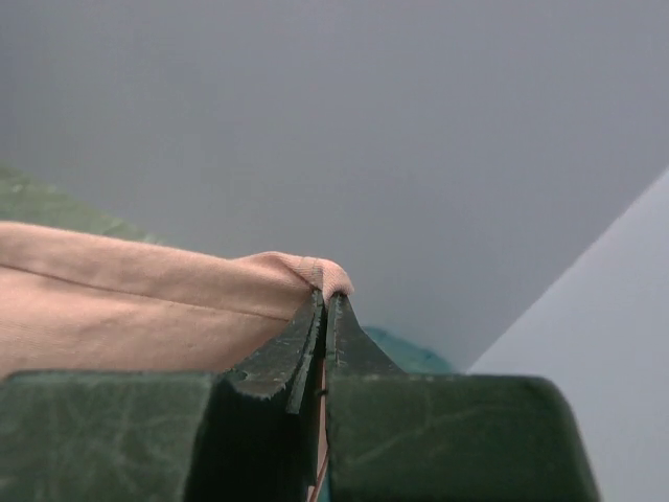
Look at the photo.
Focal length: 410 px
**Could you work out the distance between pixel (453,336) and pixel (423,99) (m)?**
0.462 m

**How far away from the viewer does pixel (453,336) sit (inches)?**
31.9 in

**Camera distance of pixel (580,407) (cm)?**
48.5 cm

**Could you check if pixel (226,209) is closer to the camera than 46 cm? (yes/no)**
no

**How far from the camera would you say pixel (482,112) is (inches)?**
21.7 in

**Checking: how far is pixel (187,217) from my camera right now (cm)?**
82.1 cm

